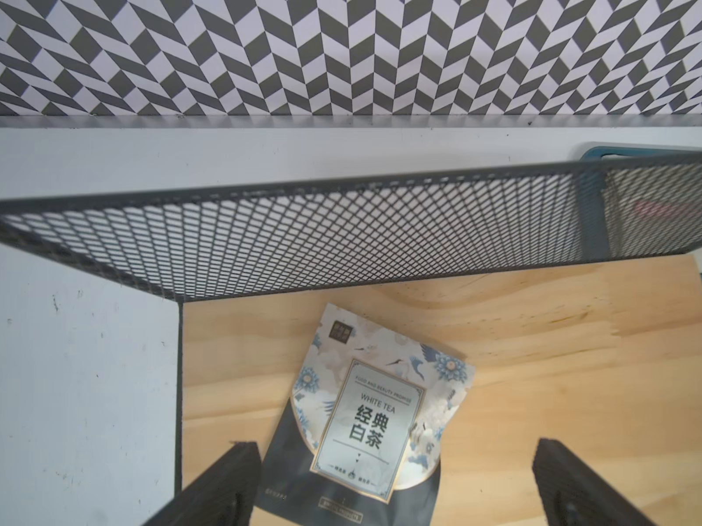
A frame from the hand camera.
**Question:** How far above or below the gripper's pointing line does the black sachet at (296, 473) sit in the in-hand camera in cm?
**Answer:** down by 5.0

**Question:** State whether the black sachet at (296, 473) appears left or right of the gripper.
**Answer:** left

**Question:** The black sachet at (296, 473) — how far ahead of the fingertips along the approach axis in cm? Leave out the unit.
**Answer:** 2.1

